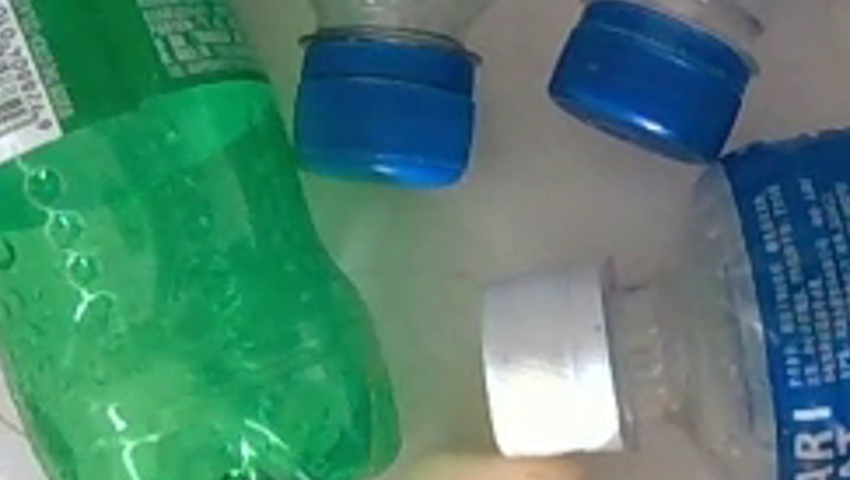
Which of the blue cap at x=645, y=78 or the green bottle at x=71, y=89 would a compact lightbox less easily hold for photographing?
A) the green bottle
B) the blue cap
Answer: A
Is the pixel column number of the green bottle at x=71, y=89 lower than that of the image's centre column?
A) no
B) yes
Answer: B
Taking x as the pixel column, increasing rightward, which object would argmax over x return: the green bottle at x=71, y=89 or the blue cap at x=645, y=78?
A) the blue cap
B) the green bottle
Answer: A
